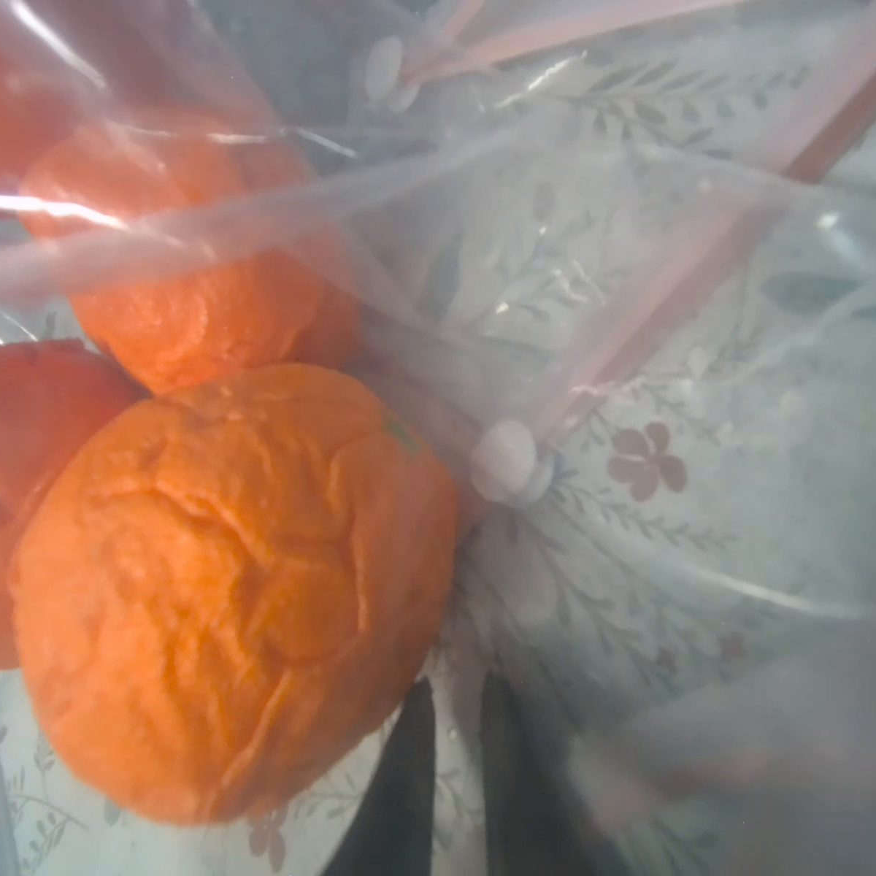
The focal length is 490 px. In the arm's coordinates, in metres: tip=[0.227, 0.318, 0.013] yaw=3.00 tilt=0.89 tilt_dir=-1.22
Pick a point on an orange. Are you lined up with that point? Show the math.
Orange: pixel (231, 573)
Going straight down, the gripper lands at: (468, 710)
Error right in the image ≈ -0.009 m
Error up in the image ≈ 0.022 m
Image right, in the arm's axes = (cos(yaw), sin(yaw)) = (cos(3.00), sin(3.00)) = (-0.990, 0.141)
Image up, in the arm's axes = (-sin(yaw), cos(yaw)) = (-0.141, -0.990)
Move = error right × image right + error up × image up = -0.009 × (-0.990, 0.141) + 0.022 × (-0.141, -0.990) = (0.006, -0.023) m
Target = tip + move = (0.227, 0.318) + (0.006, -0.023) = (0.233, 0.295) m
Distance to move = √(0.006² + (-0.023)²) = 0.024 m
Lined up (within 0.02 m)? 0.024 ≥ 0.02, so no
